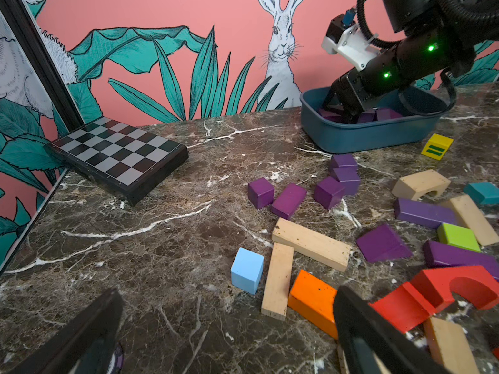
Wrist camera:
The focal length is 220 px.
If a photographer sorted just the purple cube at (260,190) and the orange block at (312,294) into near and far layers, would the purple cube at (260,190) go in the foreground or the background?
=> the background
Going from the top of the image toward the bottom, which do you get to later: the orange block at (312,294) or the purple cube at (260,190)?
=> the orange block
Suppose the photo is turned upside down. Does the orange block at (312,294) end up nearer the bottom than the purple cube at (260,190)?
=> no
